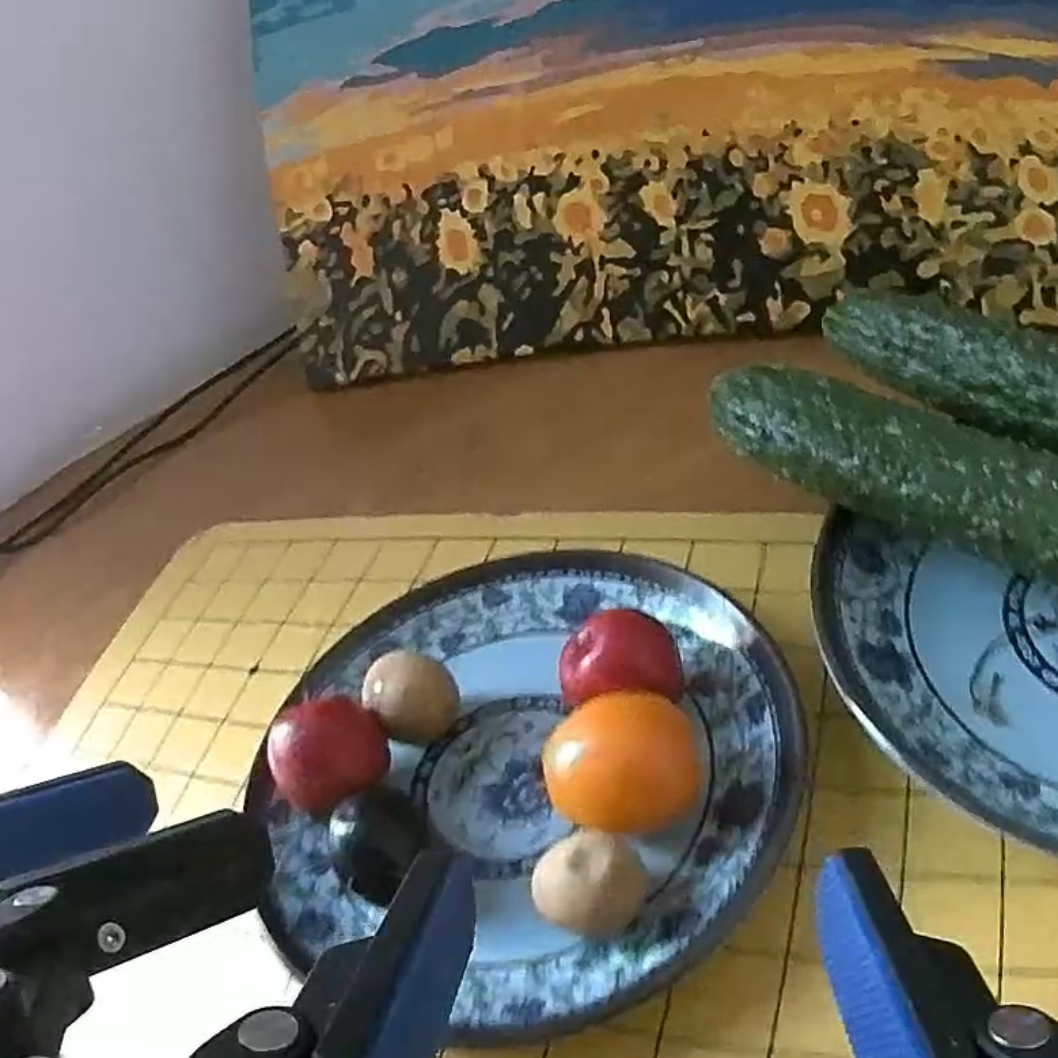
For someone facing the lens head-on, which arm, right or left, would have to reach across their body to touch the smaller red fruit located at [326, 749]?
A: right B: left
B

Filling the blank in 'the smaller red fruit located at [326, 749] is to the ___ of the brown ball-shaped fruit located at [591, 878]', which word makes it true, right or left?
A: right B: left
B

